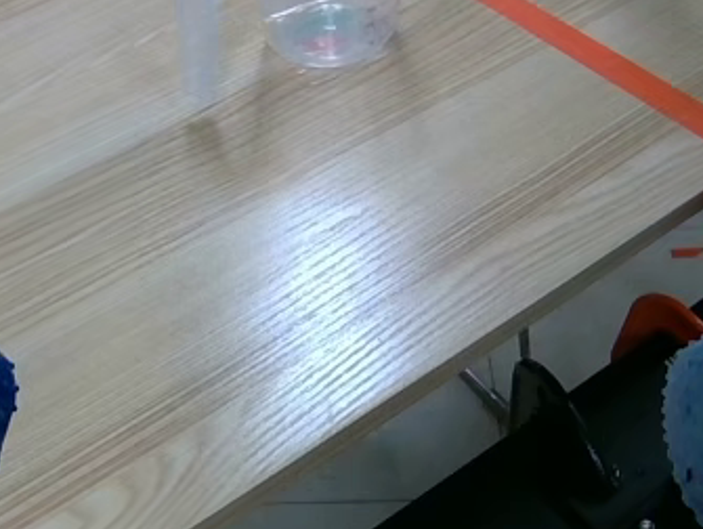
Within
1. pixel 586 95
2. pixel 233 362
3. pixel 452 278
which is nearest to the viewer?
pixel 233 362

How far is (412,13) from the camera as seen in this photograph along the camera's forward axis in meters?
0.489

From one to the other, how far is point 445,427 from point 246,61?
2.474 feet

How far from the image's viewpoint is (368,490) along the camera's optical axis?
3.486ft

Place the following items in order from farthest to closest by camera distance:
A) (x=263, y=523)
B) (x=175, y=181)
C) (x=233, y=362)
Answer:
(x=263, y=523)
(x=175, y=181)
(x=233, y=362)

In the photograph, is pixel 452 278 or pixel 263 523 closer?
pixel 452 278

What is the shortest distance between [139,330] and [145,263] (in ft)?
0.124

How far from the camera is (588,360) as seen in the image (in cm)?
114.3

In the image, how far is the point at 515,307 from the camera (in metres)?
0.350

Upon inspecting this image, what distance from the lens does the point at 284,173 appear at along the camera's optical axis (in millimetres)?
408

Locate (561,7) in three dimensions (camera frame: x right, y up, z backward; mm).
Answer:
(116, 142, -486)

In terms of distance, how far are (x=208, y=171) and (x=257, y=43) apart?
0.105 meters

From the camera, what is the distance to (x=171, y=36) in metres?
0.485

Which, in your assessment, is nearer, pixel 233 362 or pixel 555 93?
pixel 233 362

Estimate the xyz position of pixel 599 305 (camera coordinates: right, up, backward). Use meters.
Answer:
(0.347, -0.060, -1.201)

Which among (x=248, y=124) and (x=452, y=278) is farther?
(x=248, y=124)

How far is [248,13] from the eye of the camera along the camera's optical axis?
1.626 feet

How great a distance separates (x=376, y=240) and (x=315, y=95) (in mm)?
108

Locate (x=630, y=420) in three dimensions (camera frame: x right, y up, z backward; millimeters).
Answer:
(185, -105, -560)

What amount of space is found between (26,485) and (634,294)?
1.050 m

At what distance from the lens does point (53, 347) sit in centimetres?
34.4

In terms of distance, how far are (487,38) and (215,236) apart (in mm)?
196

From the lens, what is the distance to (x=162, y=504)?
0.296 m
